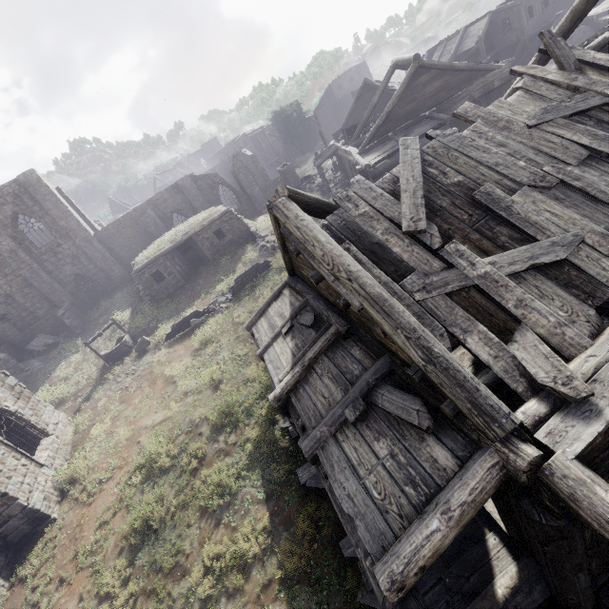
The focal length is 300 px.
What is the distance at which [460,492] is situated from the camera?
3.62 meters

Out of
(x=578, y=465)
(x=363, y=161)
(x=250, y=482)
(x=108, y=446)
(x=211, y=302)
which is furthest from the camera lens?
(x=211, y=302)

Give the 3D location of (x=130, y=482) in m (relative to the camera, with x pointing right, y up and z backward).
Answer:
(-6.33, -6.50, -11.09)

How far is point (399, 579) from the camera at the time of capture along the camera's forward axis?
353 centimetres

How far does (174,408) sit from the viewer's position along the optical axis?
533 inches

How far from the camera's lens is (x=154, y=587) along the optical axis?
783 centimetres

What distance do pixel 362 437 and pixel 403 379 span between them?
121cm

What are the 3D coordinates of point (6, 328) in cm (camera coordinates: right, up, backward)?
(-2457, -200, -2508)

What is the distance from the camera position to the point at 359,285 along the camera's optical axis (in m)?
4.80

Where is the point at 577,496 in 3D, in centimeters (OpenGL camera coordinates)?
(270, -190, -302)

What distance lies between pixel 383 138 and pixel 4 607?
2461 cm

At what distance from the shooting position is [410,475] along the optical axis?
4234mm

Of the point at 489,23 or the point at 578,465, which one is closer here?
the point at 578,465

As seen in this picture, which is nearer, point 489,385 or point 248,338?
point 489,385

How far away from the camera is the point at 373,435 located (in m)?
4.99

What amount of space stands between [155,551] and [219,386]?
6.03 meters

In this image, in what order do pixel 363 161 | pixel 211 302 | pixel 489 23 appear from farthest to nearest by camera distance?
1. pixel 489 23
2. pixel 211 302
3. pixel 363 161

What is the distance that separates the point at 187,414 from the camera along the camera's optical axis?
12984 mm

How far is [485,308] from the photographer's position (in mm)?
4430

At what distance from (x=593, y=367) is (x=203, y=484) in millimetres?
10408

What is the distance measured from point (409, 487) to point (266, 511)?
18.9 ft

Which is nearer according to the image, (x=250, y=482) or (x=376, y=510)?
(x=376, y=510)

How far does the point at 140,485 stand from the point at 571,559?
1199cm
